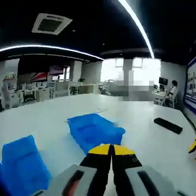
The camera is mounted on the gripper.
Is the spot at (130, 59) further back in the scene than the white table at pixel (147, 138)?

Yes.

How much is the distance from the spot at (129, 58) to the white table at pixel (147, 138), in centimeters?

It's about 514.7cm.

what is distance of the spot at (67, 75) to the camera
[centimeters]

It's roughly 618.4cm from the lens.

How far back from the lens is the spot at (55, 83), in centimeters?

Close to 205.7cm.

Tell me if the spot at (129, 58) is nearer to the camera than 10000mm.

Yes.

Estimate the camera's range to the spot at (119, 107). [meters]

The spot at (119, 107) sits about 0.614m away.

